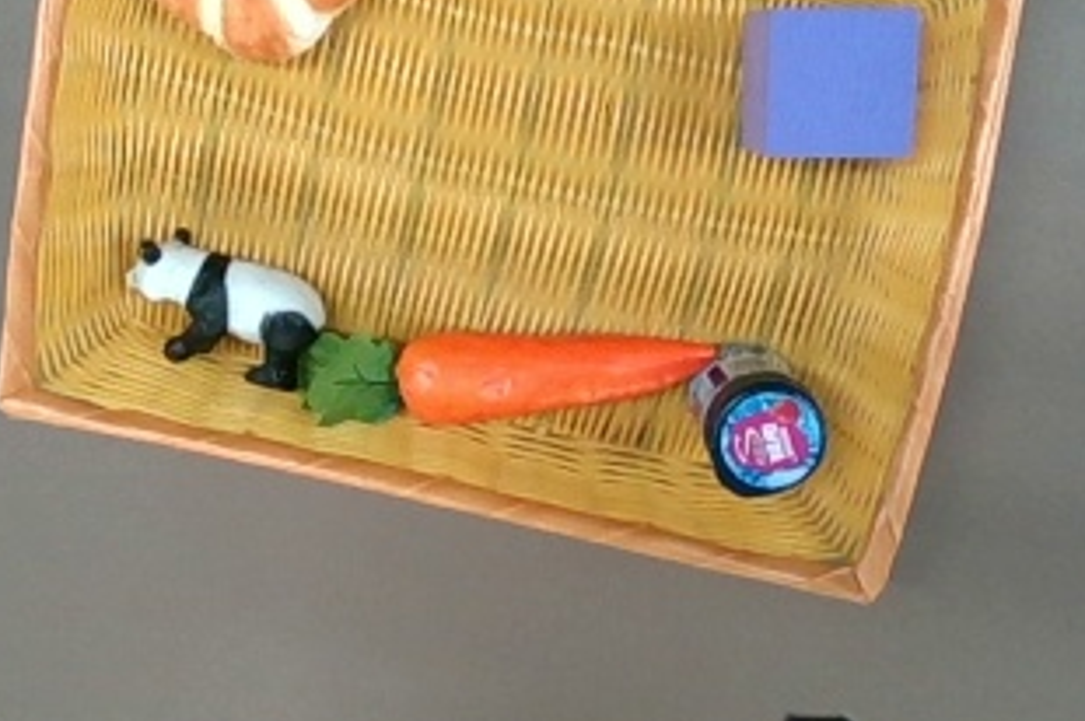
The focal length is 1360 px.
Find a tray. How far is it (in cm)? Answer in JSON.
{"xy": [505, 148], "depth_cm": 62.6}
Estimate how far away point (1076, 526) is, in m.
0.646
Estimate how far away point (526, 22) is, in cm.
61.9
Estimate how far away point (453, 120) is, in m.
0.625
